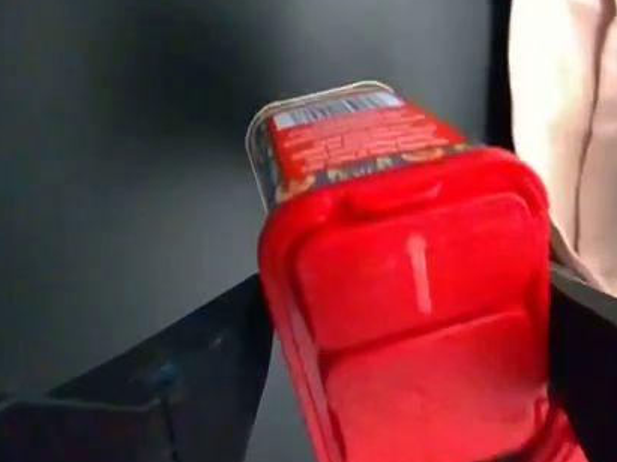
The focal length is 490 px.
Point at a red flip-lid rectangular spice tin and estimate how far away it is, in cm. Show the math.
Position in the image: (389, 269)
Opposite edges: (272, 319), (548, 270)
Size in pixels = √((548 − 272)² + (319 − 270)²) = 280 px
Real size ≈ 4.7 cm
Distance = focal length × real size ÷ size in pixels = 490 × 4.7 ÷ 280 = 8.2 cm
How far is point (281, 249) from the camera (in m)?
0.07
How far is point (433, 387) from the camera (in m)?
0.09
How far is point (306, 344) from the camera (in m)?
0.08
